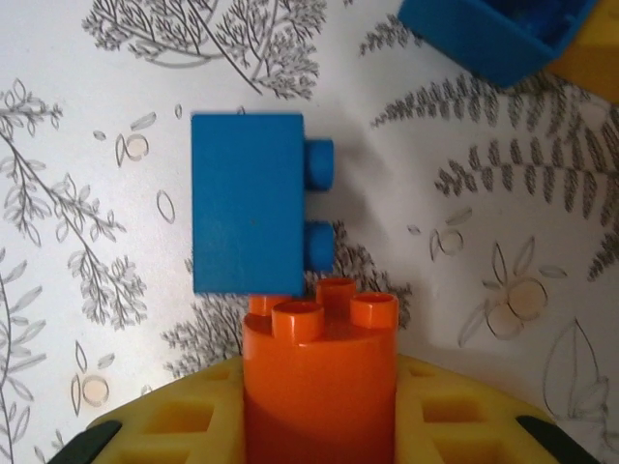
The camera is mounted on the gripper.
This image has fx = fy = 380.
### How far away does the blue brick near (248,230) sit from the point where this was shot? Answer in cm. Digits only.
7

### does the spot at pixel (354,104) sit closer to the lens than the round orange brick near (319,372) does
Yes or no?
no

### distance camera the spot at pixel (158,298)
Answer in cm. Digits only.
10

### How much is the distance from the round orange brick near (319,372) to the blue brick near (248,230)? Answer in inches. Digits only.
1

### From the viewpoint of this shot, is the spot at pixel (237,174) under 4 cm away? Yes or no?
no

